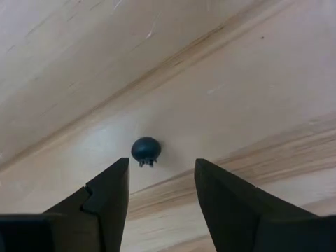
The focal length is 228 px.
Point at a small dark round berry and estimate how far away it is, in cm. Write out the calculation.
Pixel: (145, 148)
Endpoints: (131, 152), (160, 152)
Size in the image = 160 − 131 = 29 px
True size ≈ 1.6 cm
Depth = focal length × true size ÷ size in the image = 228 × 1.6 ÷ 29 = 12.6 cm
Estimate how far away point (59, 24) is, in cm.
12.9
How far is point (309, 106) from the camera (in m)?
0.125
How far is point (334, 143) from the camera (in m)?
0.131
